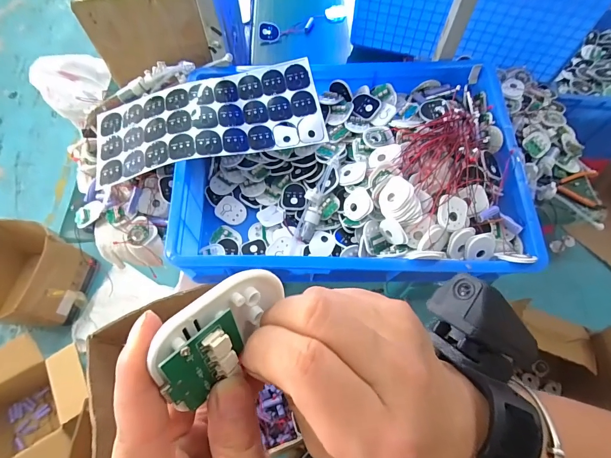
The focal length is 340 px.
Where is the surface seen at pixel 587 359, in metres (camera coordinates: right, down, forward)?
(0.880, 0.407, 1.051)

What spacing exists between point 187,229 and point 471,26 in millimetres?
767

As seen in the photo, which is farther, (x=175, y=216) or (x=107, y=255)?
(x=107, y=255)

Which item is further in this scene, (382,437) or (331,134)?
(331,134)

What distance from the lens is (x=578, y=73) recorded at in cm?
100.2

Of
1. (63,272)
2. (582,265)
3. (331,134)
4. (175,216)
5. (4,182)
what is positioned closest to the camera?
(175,216)

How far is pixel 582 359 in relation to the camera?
104.8cm

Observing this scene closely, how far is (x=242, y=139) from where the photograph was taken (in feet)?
2.014

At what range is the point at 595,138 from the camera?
3.283ft

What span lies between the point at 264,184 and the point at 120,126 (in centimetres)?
29.5

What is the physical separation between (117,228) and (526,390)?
2.182ft

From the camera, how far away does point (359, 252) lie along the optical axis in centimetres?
58.2

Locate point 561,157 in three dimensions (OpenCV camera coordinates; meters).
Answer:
(0.559, -0.156, 0.734)

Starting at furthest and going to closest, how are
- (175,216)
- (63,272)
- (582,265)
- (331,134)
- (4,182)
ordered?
(4,182) → (582,265) → (63,272) → (331,134) → (175,216)

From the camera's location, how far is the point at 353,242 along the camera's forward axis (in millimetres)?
617

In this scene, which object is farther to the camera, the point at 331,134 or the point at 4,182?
the point at 4,182

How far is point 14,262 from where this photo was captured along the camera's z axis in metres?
1.428

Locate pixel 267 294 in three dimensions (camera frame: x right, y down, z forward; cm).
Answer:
(-1.6, 2.7, 13.7)

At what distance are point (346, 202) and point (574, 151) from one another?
1.803 feet

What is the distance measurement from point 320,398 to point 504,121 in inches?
25.93

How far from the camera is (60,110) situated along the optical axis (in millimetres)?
1096

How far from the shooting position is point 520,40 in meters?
0.768

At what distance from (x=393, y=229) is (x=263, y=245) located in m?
0.236
